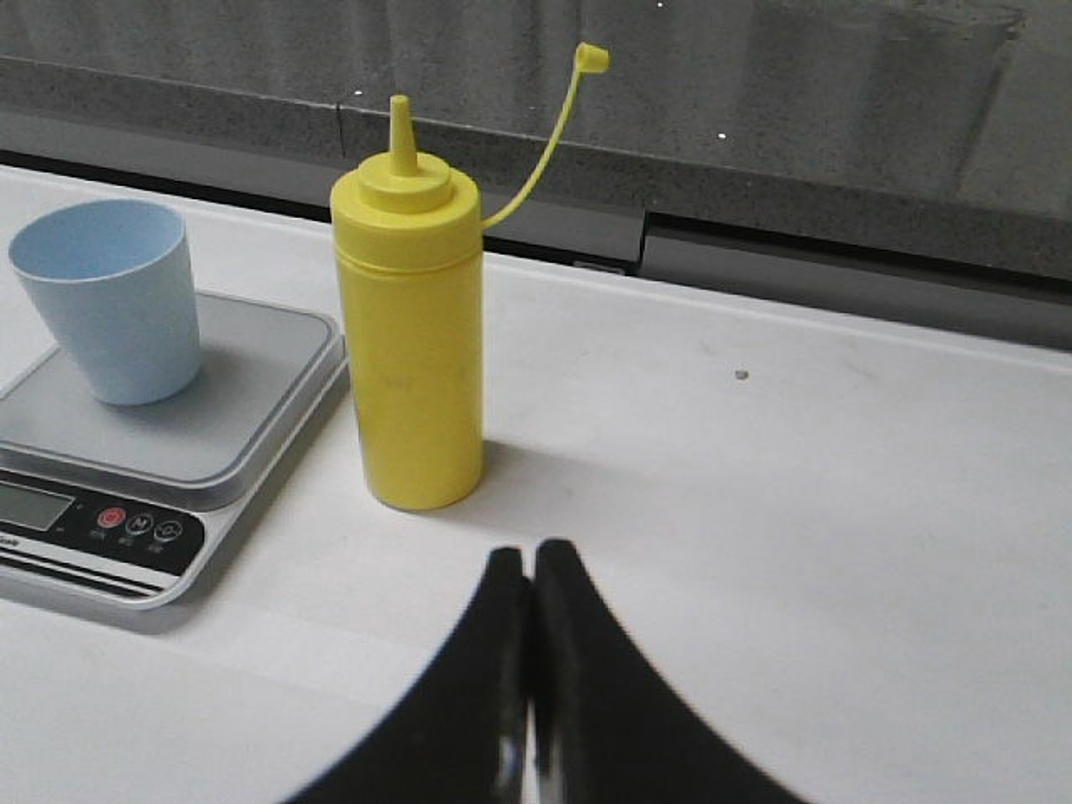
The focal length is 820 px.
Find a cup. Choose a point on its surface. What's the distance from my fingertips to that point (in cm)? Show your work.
Where the fingertips would meet: at (552, 608), depth ≈ 11.7 cm
Cup: at (76, 247), depth ≈ 40.0 cm
Forward = object depth - fingertip depth = 40.0 - 11.7 = 28.3 cm
Right of the fingertips ≈ -22.1 cm
Down from the fingertips ≈ -9.7 cm
Distance = √(forward² + right² + down²) = √(28.3² + (-22.1)² + (-9.7)²) = 37.2 cm
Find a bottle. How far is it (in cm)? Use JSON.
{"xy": [407, 226], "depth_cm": 32.0}
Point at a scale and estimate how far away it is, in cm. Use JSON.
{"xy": [121, 498], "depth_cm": 38.9}
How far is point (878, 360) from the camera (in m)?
0.535
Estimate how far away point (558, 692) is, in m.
0.081
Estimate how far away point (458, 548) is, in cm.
40.3
